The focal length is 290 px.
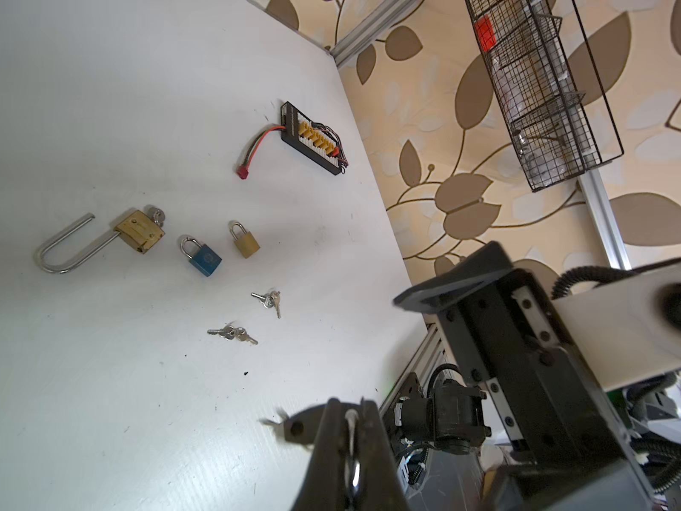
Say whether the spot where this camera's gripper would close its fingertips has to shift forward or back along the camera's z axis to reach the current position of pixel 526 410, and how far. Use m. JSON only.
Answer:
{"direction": "forward", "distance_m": 0.072}

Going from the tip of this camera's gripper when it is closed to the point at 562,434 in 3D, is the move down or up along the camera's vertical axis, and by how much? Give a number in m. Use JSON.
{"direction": "down", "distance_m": 0.041}

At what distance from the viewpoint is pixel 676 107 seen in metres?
0.465

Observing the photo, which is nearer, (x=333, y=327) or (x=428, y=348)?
(x=333, y=327)

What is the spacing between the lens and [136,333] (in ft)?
0.835

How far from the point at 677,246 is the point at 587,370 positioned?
60.5 cm

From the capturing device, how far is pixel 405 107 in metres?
0.719

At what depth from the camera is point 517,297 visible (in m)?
0.177

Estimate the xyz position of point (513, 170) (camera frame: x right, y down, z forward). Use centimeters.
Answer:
(38.8, -17.6, 61.6)

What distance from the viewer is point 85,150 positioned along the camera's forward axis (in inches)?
10.37

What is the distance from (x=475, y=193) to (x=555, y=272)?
23.9 cm

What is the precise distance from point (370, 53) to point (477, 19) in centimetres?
30.7

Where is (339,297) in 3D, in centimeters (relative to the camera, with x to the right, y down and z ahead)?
(0.0, 6.6, 48.0)

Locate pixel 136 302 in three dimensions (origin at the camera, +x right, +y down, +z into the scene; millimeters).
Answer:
(-179, 39, 260)

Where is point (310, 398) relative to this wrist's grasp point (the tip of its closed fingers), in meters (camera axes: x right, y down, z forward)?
(-0.043, 0.125, 0.282)

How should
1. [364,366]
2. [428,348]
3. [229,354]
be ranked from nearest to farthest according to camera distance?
[229,354] → [364,366] → [428,348]

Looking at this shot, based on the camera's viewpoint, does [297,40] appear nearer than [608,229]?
No

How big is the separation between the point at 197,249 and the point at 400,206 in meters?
0.571

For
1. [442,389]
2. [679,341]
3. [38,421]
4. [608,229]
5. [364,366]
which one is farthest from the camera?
[608,229]

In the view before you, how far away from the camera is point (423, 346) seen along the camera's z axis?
67.0 centimetres

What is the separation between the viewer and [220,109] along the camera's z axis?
0.395 m

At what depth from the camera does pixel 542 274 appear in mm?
620

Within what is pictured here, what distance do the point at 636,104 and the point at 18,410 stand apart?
0.877 meters

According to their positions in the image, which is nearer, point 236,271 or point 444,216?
point 236,271

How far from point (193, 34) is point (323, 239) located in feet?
1.049

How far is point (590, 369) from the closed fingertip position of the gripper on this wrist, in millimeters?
140

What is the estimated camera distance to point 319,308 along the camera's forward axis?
0.437m
